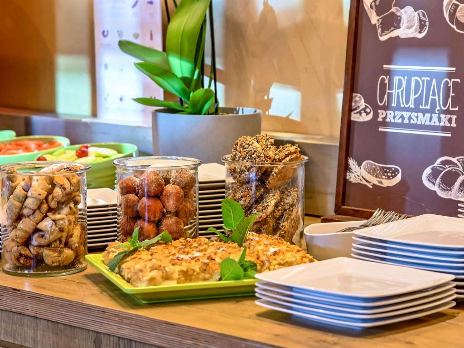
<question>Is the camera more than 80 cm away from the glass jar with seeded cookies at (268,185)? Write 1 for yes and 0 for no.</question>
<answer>1</answer>
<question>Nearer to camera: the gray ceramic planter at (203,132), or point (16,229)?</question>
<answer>point (16,229)</answer>
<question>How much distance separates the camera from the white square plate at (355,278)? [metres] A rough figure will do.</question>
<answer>Its depth is about 1.19 m.</answer>
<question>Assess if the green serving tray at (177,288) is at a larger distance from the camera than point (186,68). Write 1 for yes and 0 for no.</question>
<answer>0</answer>
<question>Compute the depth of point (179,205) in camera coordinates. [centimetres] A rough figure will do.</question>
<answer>Estimated at 137 cm.</answer>
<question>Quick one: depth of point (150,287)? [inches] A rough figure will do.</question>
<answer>I'd estimate 47 in.</answer>
